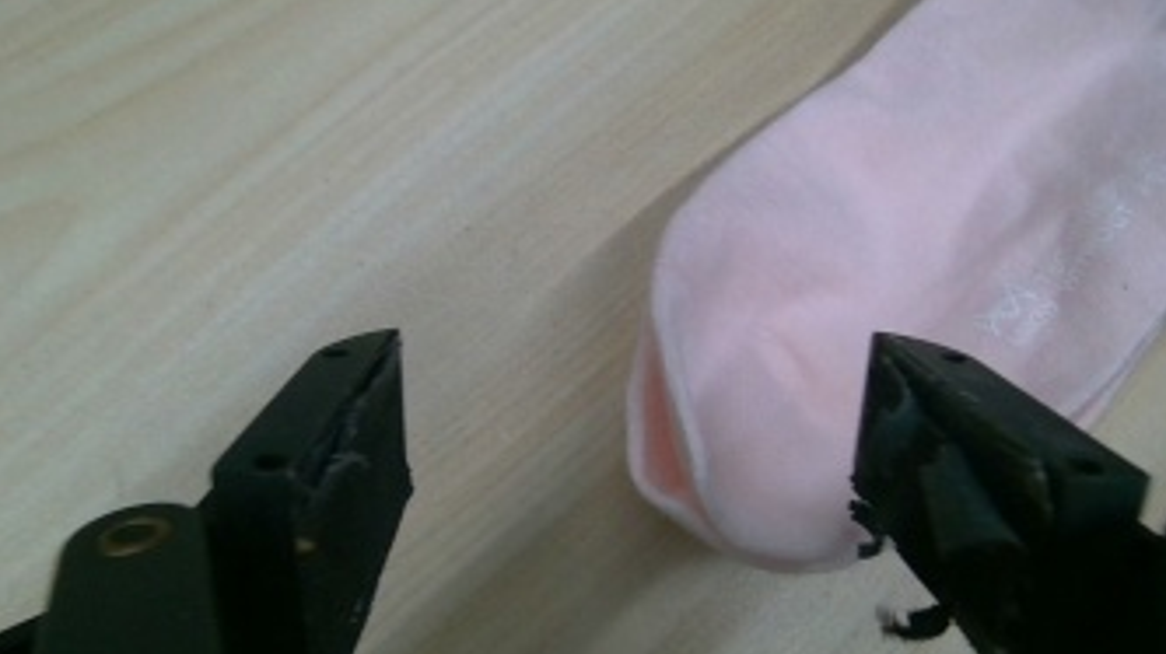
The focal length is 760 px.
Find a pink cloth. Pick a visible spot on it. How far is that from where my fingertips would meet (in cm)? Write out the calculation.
Where the fingertips would meet: at (632, 397), depth ≈ 11.4 cm
Pink cloth: at (982, 204), depth ≈ 15.4 cm
Forward = object depth - fingertip depth = 15.4 - 11.4 = 4.0 cm
Right of the fingertips ≈ 7.5 cm
Down from the fingertips ≈ -3.6 cm
Total distance = √(forward² + right² + down²) = √(4.0² + 7.5² + (-3.6)²) = 9.2 cm
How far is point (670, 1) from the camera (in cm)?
16.8
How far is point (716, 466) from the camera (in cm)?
12.3
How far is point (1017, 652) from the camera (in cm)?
6.9
